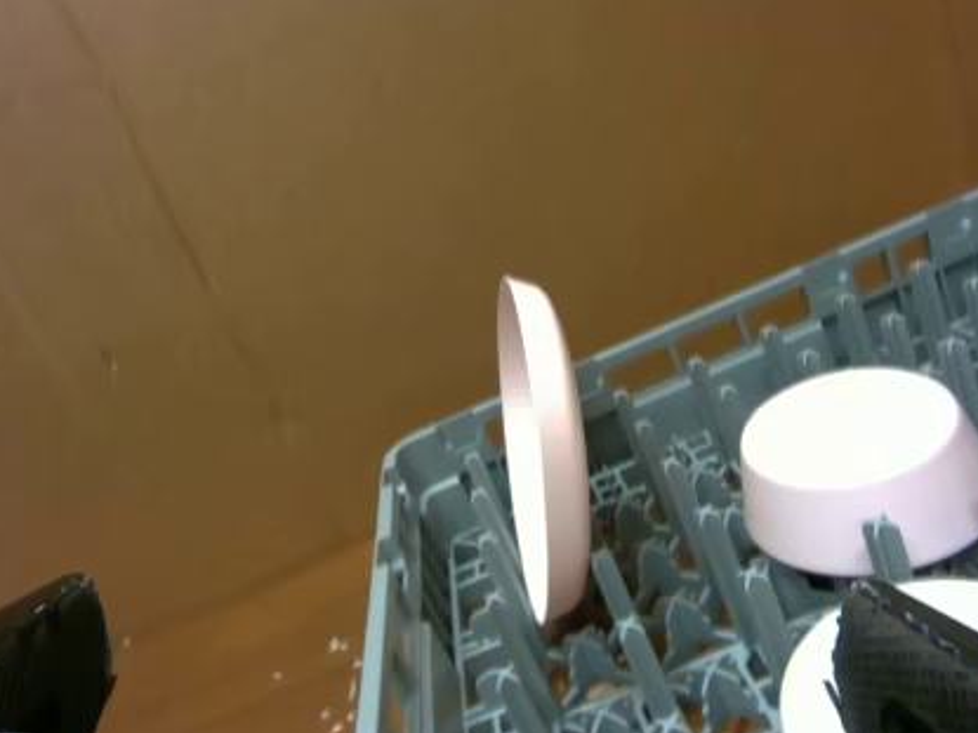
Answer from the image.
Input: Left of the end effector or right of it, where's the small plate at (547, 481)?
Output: right
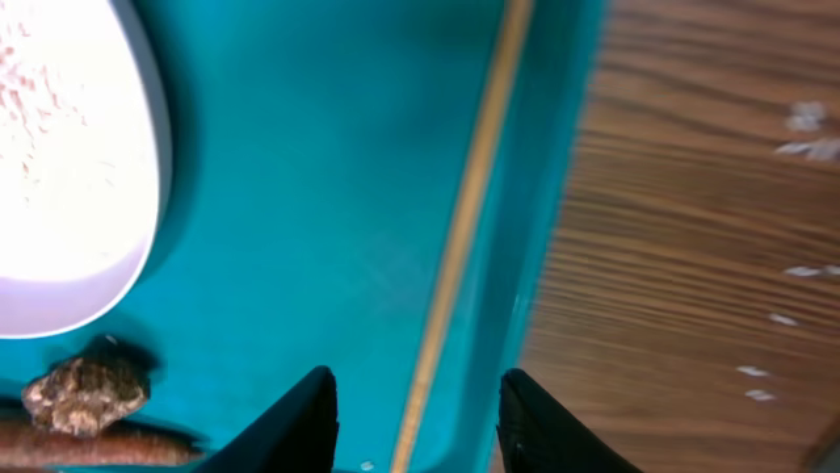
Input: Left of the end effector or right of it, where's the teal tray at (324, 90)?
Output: left
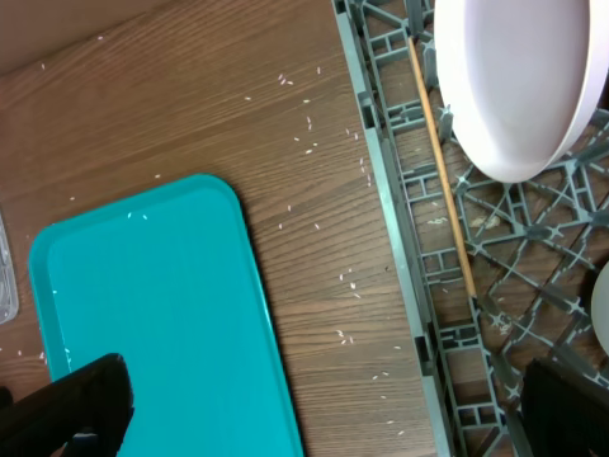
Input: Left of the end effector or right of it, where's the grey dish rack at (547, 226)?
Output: right
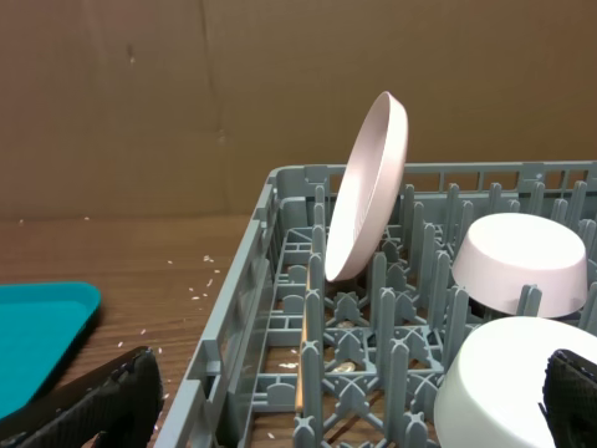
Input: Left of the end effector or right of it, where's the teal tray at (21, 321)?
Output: left
